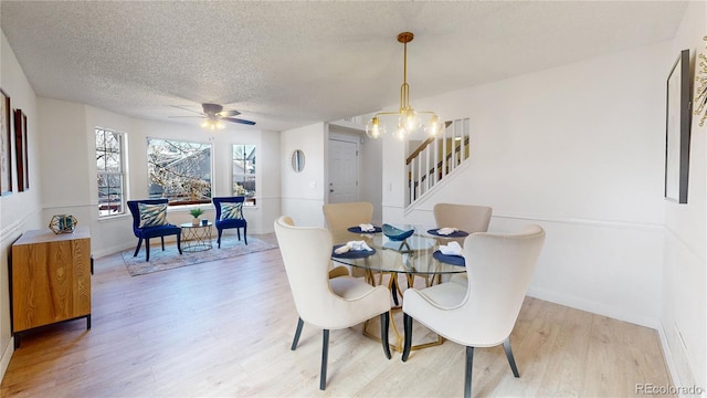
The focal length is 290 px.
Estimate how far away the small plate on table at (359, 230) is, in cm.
277.7
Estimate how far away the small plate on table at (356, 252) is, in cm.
200.2
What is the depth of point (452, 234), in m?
2.593
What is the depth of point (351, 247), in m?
2.105
